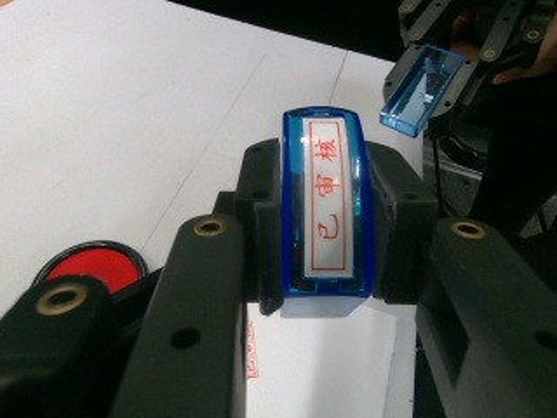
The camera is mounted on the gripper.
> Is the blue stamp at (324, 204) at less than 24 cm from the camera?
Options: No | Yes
Yes
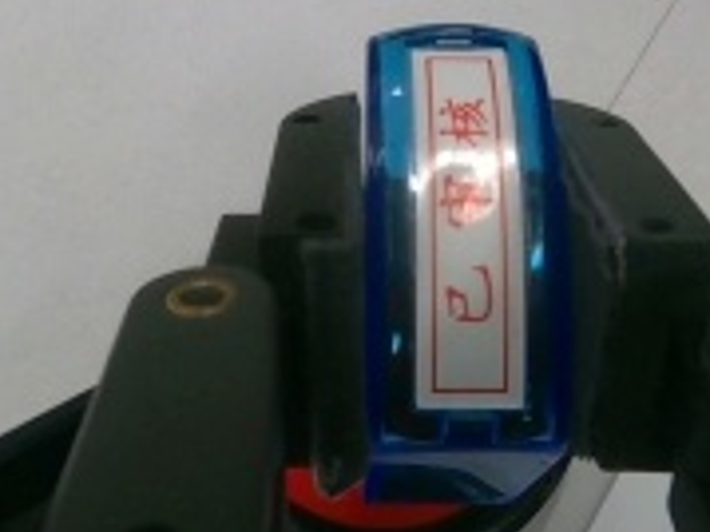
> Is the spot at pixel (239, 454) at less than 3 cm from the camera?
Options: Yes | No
No
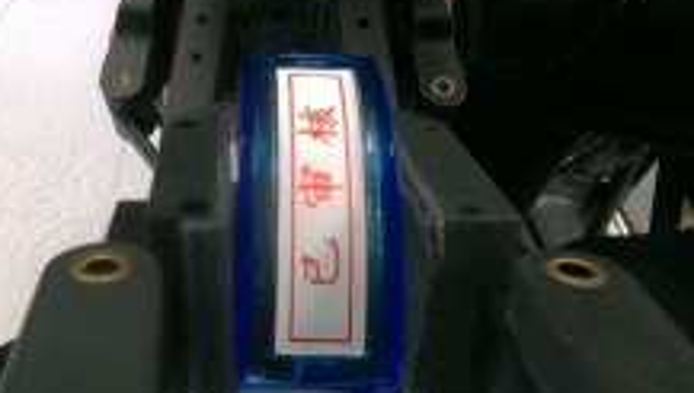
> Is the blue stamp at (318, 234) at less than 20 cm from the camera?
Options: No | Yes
Yes
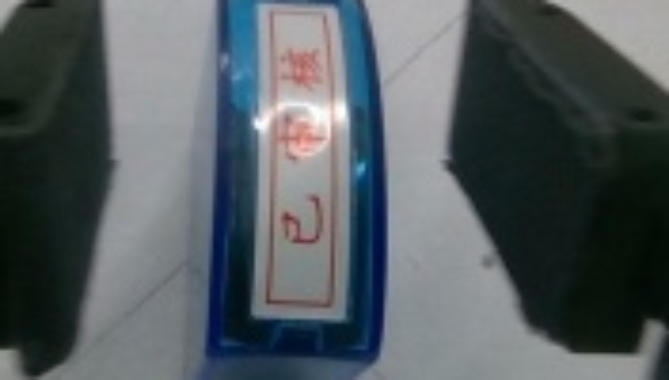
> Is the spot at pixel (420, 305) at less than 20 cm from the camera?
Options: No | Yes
Yes
